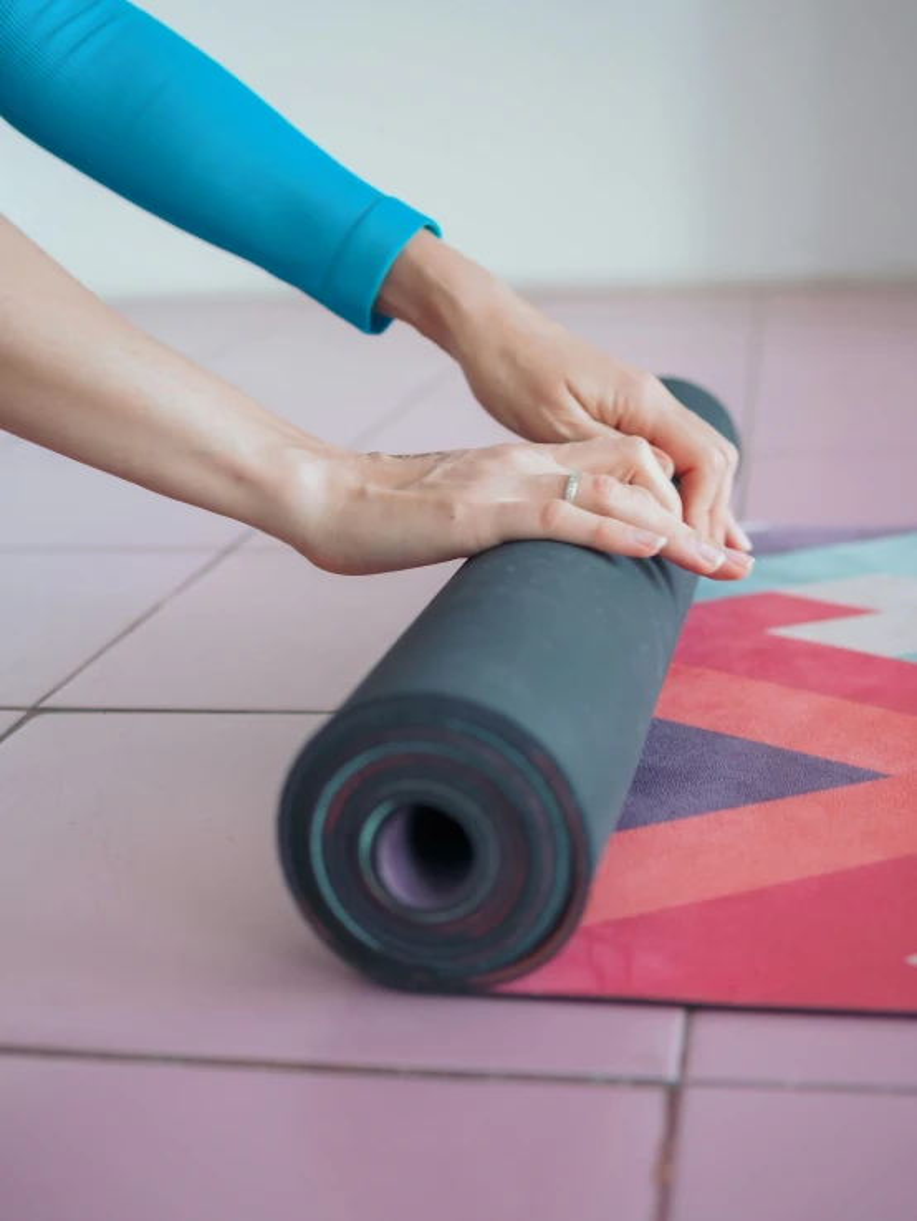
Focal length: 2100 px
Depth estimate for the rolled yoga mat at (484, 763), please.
The rolled yoga mat at (484, 763) sits about 83.2 centimeters away.
